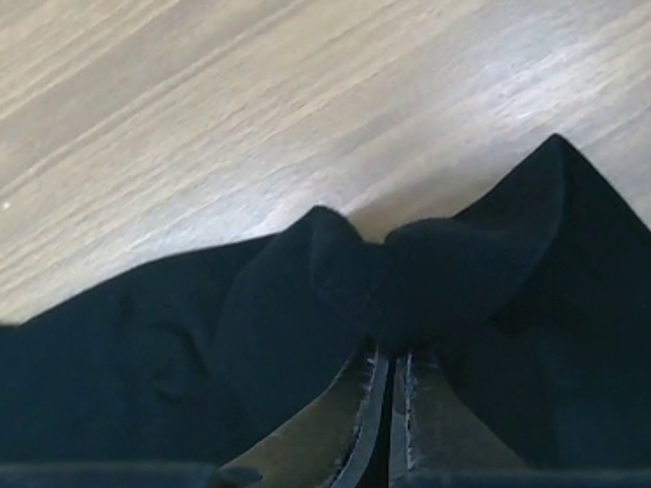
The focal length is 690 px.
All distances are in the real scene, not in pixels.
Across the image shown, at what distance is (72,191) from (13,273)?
0.048 meters

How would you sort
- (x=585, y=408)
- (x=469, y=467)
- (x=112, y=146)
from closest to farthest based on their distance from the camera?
(x=469, y=467), (x=585, y=408), (x=112, y=146)

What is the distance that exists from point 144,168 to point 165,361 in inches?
3.26

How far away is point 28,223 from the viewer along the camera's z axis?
1.054ft

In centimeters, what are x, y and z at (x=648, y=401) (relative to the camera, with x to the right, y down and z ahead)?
(12.9, 6.3, 26.1)

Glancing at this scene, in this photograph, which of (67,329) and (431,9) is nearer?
(431,9)

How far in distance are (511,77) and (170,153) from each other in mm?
144

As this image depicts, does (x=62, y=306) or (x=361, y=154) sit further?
(x=62, y=306)

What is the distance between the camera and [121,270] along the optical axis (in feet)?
1.028

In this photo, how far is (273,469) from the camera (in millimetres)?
78

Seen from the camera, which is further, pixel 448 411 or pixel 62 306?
pixel 62 306

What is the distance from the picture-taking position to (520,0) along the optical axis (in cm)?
26.2

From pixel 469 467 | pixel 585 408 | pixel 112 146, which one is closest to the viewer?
pixel 469 467

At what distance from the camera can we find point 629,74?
0.255 meters

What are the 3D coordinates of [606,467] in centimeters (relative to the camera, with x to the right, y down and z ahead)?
(11.4, 9.1, 26.6)

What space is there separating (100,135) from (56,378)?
0.357 feet

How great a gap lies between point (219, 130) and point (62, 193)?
7.6 centimetres

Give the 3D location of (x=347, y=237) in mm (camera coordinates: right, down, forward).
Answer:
(9, -3, 266)

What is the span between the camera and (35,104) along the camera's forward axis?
1.032 feet

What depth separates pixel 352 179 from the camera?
0.285 m

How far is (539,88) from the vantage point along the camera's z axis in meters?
0.264

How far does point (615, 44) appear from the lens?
0.255 meters

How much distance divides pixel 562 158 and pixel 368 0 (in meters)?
0.099
